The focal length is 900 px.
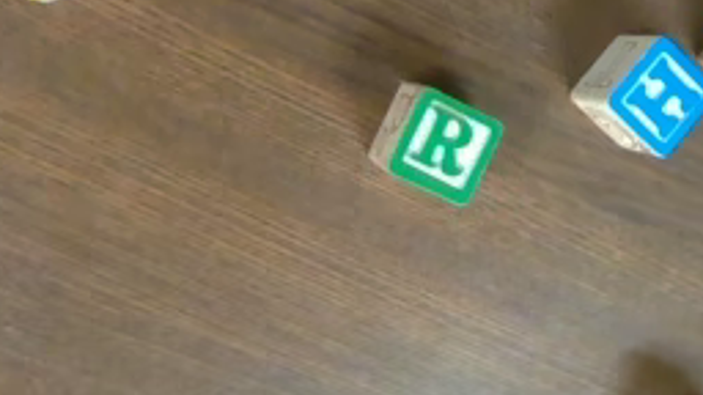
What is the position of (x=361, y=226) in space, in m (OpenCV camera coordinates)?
(0.003, 0.010, 0.317)

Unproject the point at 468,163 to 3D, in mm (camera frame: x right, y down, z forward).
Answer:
(38, -11, 288)

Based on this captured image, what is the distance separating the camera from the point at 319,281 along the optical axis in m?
0.318

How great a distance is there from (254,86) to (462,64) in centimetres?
7.3

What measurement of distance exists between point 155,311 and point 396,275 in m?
0.086

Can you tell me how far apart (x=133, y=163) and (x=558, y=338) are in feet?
0.557

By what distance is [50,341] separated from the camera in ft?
1.001

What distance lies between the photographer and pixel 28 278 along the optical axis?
300 millimetres

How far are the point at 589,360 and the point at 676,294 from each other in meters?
0.043

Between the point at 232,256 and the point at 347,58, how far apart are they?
7.9cm

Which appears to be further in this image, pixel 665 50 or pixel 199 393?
pixel 199 393

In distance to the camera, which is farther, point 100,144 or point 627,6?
point 627,6

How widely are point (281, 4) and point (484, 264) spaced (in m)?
0.119

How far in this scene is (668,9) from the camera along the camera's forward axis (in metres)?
0.323

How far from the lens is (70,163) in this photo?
29.6 centimetres

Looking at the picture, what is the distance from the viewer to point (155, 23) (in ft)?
0.960

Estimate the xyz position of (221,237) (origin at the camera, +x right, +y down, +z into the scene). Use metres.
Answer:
(-0.045, 0.014, 0.309)

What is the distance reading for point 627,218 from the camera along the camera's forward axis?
0.335 metres

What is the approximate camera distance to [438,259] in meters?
0.325

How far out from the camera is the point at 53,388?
30.8 cm

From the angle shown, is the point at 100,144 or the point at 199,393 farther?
the point at 199,393
